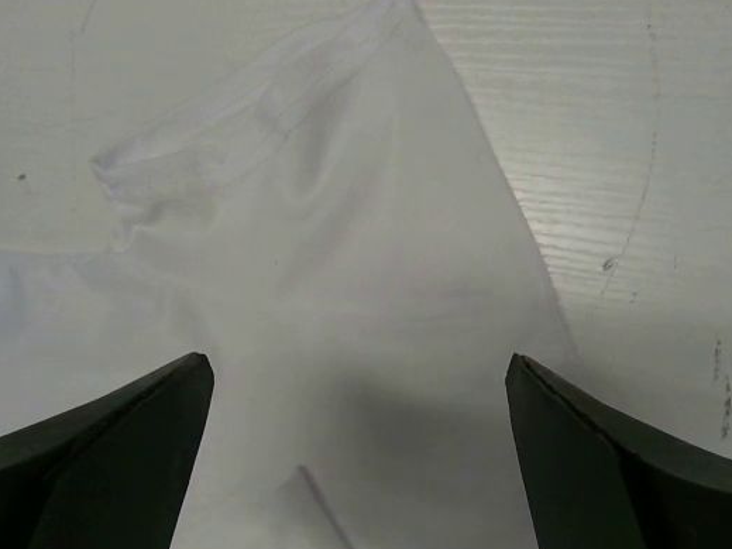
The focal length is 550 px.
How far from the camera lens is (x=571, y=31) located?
210 mm

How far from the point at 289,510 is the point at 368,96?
0.176 metres

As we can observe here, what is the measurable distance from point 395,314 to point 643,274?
9.5cm

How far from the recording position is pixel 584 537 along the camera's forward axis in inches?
3.62

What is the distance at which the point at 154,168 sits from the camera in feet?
0.821

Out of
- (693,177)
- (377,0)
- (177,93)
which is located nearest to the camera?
(693,177)

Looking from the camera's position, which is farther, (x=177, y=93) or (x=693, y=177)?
(x=177, y=93)

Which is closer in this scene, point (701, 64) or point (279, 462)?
point (701, 64)

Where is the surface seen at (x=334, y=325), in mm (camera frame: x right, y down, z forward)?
(-13, 21, 229)

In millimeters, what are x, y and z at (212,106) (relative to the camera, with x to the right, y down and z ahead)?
(-66, -72, 244)

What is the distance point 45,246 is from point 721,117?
29.0 centimetres

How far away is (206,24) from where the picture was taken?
24.6 centimetres

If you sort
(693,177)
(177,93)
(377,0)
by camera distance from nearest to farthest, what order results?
1. (693,177)
2. (377,0)
3. (177,93)

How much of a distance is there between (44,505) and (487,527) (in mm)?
179

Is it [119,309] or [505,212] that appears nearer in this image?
[505,212]

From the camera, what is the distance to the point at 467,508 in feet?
0.704

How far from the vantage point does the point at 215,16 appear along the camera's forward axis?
24.5cm

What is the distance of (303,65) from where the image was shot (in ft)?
0.770

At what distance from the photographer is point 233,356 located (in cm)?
24.0

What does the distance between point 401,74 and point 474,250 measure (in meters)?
0.077

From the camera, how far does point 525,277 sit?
0.212 metres

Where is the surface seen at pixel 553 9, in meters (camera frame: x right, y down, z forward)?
(0.071, -0.100, 0.212)

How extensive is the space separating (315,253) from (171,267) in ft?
0.221
